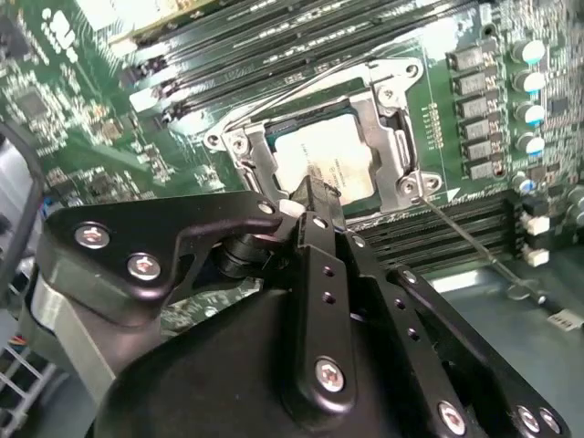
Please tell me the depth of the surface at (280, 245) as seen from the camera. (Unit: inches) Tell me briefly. The surface at (280, 245) is at a depth of 4.4 inches.
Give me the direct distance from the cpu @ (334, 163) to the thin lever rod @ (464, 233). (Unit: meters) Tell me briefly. The estimated distance from the thin lever rod @ (464, 233) to the cpu @ (334, 163) is 0.085 meters.
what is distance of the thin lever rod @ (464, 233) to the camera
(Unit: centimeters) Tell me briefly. The thin lever rod @ (464, 233) sits 19.5 centimeters from the camera.
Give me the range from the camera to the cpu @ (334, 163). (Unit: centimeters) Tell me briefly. The cpu @ (334, 163) lies at roughly 17.1 centimeters from the camera.
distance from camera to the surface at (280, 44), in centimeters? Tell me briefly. In camera coordinates, the surface at (280, 44) has a depth of 15.1 centimeters.
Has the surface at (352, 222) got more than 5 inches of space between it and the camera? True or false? True
